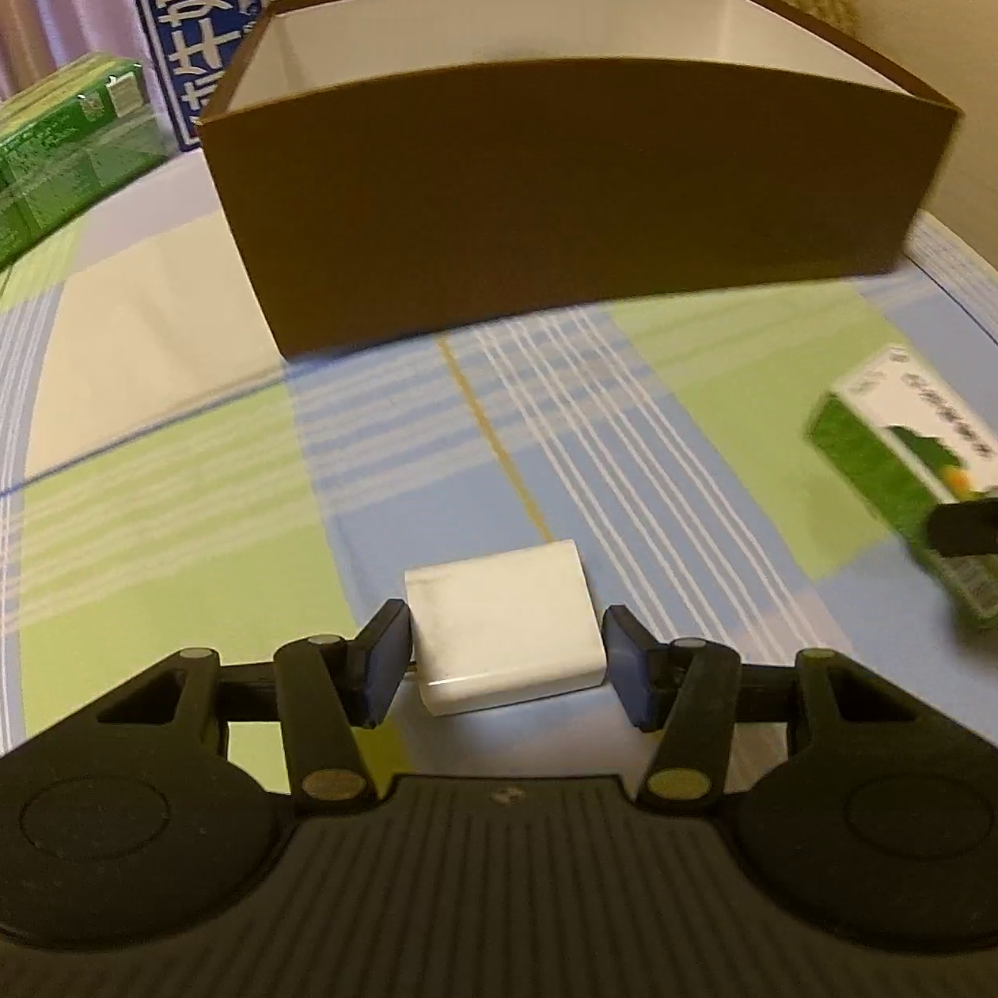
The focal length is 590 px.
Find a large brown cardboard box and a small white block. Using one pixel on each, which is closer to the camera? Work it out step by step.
Large brown cardboard box: at (436, 149), depth ≈ 18.0 cm
Small white block: at (502, 628), depth ≈ 15.1 cm
Compare the depths: 15.1 < 18.0
Answer: small white block
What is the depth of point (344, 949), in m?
0.037
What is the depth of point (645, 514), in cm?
20.5
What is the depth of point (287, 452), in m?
0.222
